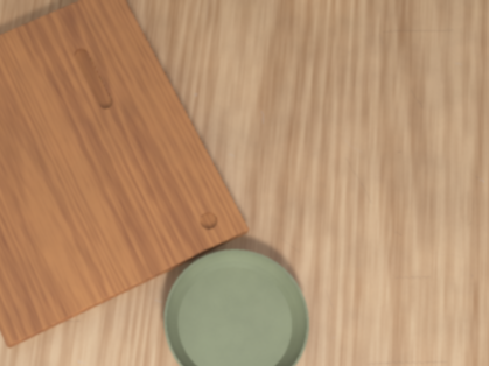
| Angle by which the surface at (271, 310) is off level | 0 deg |
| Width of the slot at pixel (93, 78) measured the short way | 1 centimetre |
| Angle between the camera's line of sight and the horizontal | 72 deg |
